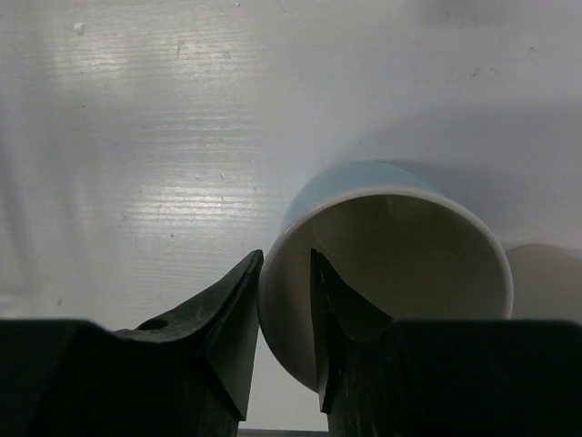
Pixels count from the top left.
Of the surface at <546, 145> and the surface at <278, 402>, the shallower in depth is the surface at <546, 145>.
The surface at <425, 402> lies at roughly 1.2 inches from the camera.
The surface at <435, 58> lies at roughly 7.3 inches from the camera.
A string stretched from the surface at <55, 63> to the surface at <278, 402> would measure 10.4 inches.
